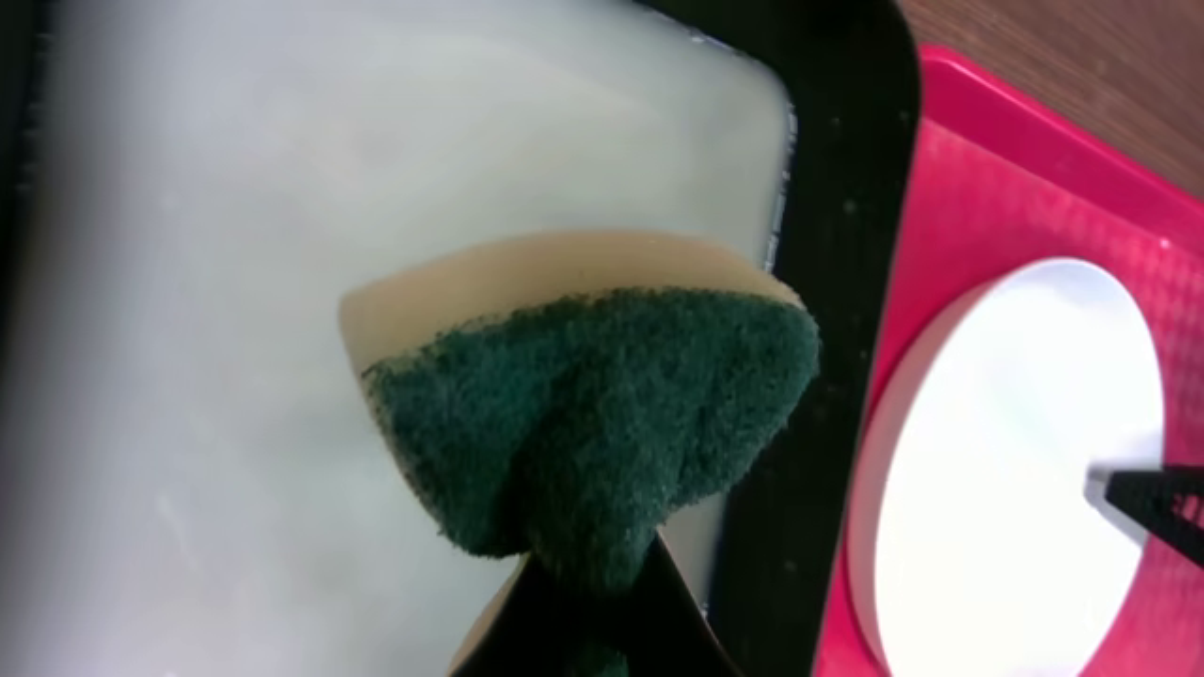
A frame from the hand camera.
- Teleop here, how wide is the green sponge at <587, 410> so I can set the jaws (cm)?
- 3.4 cm
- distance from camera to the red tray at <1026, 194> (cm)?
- 24.3 cm
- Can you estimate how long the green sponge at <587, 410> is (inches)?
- 2.2 in
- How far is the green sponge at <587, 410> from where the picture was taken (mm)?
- 73 mm
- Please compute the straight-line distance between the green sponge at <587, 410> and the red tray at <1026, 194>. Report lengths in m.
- 0.250 m
